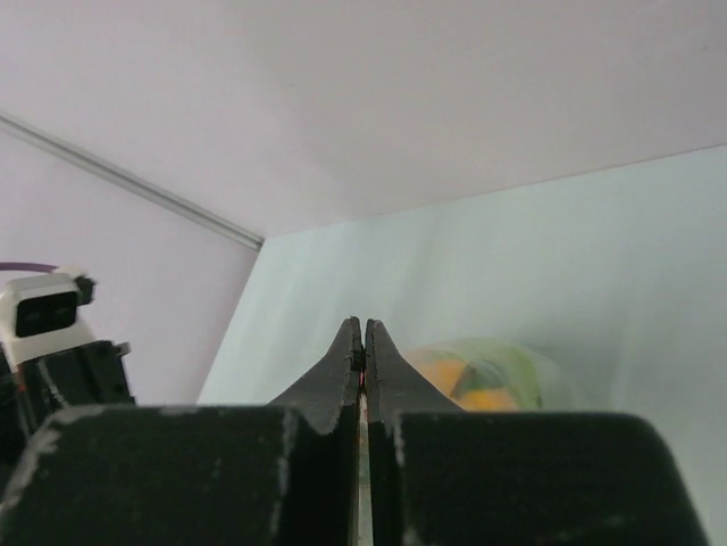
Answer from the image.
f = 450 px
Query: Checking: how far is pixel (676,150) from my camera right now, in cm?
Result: 30.8
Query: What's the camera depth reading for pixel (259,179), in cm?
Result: 67.0
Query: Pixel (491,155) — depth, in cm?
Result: 39.6
